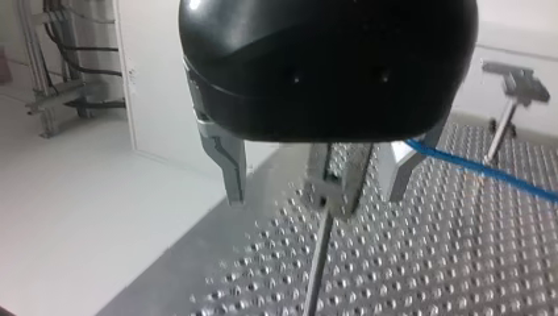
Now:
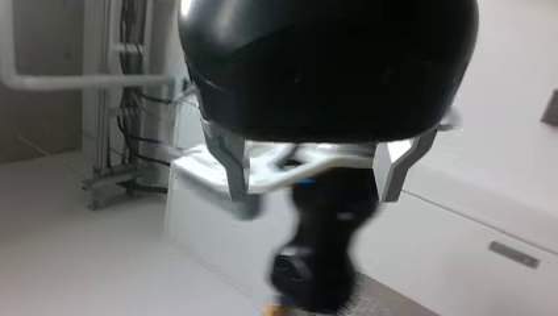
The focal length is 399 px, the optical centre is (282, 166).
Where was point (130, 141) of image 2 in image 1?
[67, 53]
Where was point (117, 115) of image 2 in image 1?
[44, 22]
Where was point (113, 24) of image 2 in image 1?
out of view
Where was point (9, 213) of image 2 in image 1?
out of view
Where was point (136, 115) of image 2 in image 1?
[65, 19]
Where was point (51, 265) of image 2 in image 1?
[19, 195]
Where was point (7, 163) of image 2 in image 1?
out of view
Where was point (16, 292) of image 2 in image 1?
out of view
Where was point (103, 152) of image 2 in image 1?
[39, 69]
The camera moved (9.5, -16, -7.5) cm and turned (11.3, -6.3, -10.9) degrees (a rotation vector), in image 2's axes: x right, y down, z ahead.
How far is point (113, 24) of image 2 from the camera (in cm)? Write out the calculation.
In image 1: out of view, so can't triangulate
Depth by eye ≈ 180.4 cm
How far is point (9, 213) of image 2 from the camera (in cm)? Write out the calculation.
In image 1: out of view, so can't triangulate
Depth by eye ≈ 184.2 cm
